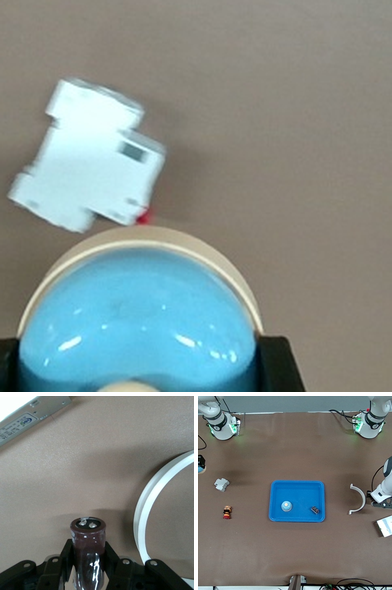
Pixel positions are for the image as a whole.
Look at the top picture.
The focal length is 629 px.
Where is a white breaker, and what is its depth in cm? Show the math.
Location: (88, 159)
Edge pixels: (65, 228), (124, 96)
Apparent size = sqrt((124 - 65)^2 + (228 - 96)^2) = 145 px
Physical size: about 8.0 cm
Depth = focal length * physical size / apparent size = 629 * 8.0 / 145 = 34.7 cm
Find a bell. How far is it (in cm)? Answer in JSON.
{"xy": [138, 370], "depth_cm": 12.9}
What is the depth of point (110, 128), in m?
0.338
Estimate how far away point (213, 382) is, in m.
0.132
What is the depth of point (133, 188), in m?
0.343
